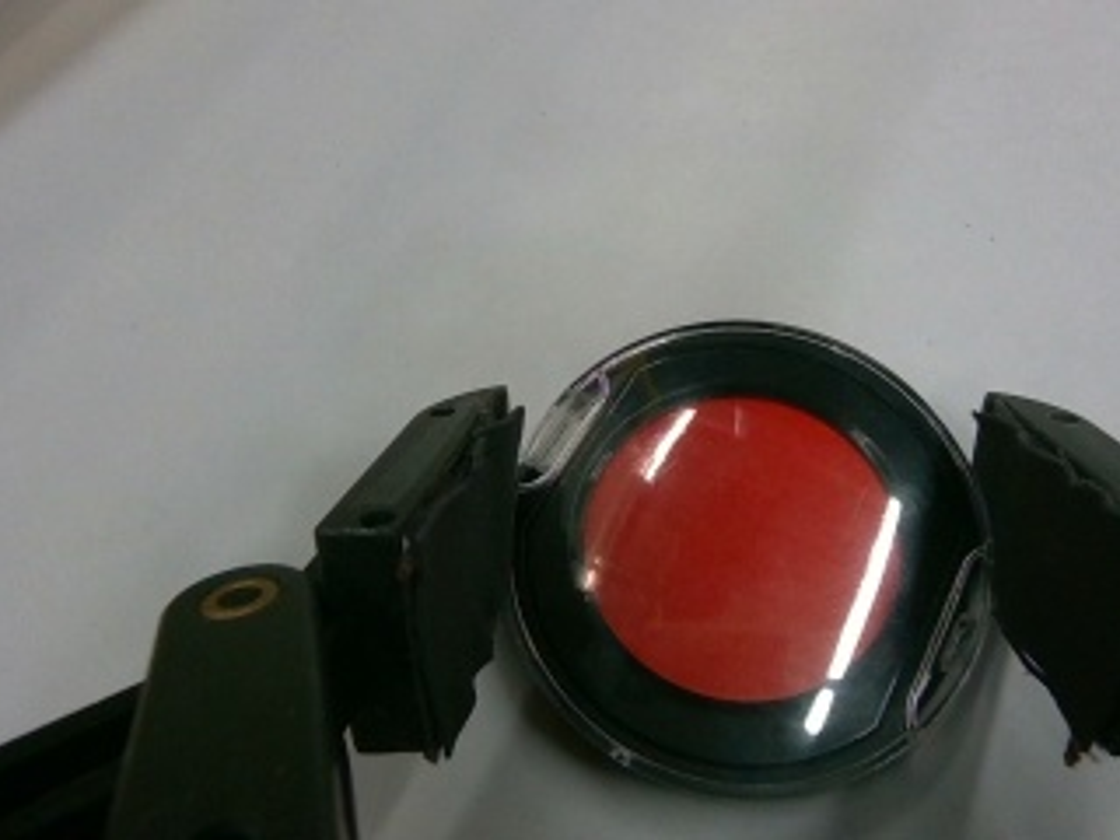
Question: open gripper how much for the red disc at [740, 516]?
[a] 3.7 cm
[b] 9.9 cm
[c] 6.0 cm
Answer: [a]

